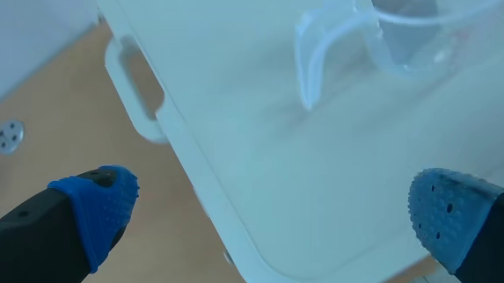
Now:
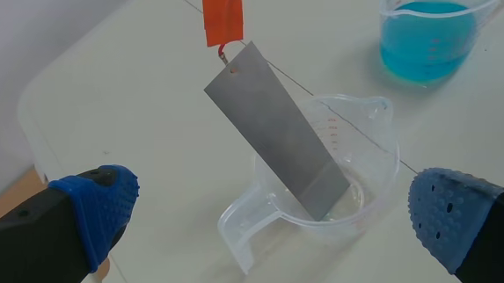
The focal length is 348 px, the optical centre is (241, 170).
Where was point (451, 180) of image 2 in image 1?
on the gripper
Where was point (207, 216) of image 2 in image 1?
[270, 53]
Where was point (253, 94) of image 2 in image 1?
out of view
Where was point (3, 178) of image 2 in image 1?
[52, 46]
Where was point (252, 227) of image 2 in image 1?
[333, 34]
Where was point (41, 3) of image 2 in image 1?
out of view
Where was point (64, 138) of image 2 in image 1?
out of view
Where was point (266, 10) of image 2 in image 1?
out of view
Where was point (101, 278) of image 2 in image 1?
[154, 112]
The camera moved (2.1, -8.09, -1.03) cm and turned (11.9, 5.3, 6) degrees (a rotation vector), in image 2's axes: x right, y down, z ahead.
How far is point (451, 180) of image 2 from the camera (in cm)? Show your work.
Same point in image 1: it moves with the camera, so can't triangulate
Depth ≈ 8.7 cm
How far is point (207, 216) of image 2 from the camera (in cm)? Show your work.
Same point in image 1: (270, 53)
Lens distortion: small
Without the rotation = (270, 53) rotated by (-11.9, -5.3, -6) degrees = (229, 129)
Shift in y = 129 − 216 = -87 px
Pixels from centre = 129 − 170 = -41 px
Depth = (focal length × move down − pixels from centre × move ahead) / shift = (348 × (-8.09) − (-41) × (-1.03)) / (-87) = (-2815.32 − 42.23) / (-87) = -2857.55 / (-87) = 32.8 cm
